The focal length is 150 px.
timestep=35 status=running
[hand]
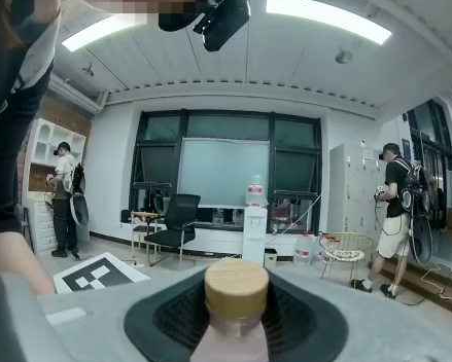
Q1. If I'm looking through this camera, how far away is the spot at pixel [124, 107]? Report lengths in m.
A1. 2.72

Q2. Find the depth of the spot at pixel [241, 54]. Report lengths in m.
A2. 1.80

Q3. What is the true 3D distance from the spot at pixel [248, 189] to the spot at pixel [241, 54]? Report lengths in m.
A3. 1.89

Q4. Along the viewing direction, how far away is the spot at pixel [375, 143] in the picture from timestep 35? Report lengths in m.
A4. 2.20

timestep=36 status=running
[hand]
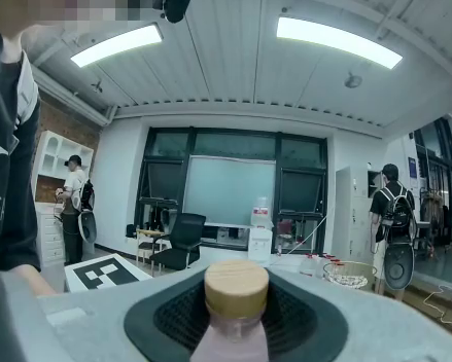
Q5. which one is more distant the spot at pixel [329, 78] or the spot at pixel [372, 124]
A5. spot at pixel [372, 124]

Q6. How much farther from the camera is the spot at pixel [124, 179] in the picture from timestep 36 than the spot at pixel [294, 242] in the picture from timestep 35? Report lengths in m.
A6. 0.49

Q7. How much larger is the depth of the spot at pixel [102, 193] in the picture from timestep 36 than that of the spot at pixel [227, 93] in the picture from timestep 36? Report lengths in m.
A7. 0.35

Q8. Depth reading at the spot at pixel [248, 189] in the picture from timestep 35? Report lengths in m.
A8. 2.16

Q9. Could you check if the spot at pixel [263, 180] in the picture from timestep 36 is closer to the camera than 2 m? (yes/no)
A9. no

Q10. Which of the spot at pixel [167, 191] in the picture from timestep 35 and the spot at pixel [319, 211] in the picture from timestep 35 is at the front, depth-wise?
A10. spot at pixel [319, 211] in the picture from timestep 35

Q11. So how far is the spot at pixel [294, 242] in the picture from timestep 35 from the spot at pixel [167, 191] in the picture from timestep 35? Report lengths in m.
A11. 2.38

